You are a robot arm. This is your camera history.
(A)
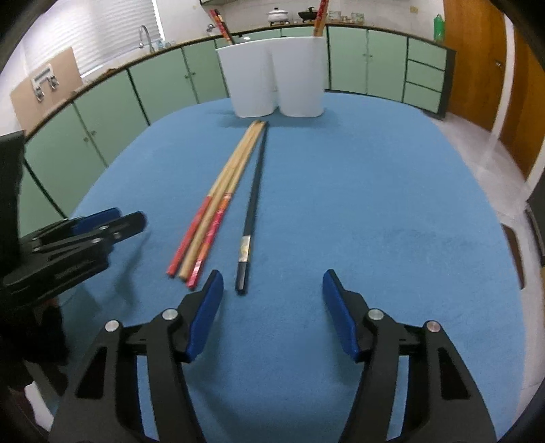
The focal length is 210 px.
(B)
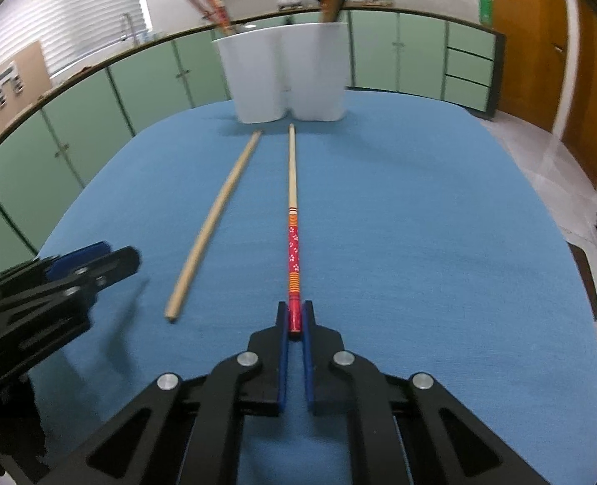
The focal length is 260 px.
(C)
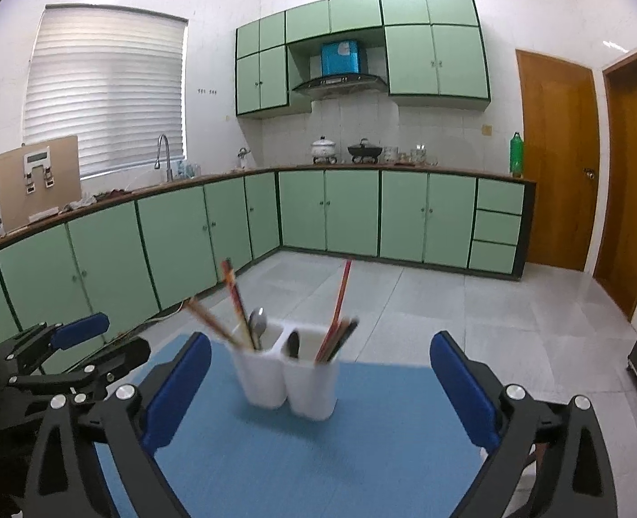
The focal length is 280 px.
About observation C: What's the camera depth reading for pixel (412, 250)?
Approx. 2.067 m
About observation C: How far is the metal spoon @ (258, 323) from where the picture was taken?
Approx. 0.390 m
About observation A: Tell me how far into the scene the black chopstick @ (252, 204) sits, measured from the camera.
Approx. 0.172 m
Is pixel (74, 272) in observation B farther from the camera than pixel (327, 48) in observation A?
No
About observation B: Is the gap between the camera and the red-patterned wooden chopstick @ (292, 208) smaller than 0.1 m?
No
